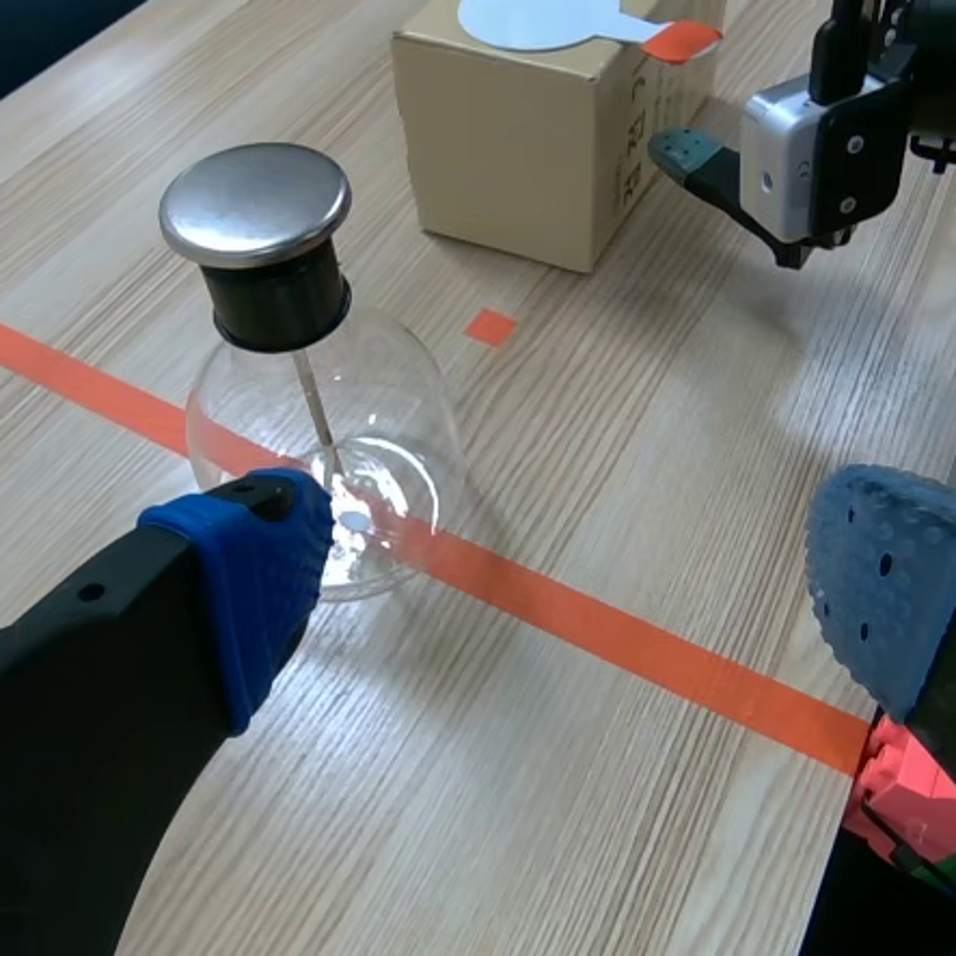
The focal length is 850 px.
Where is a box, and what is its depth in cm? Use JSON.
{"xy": [531, 167], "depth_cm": 37.6}
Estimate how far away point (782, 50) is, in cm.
51.8
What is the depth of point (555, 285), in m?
0.410
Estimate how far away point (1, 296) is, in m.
0.428
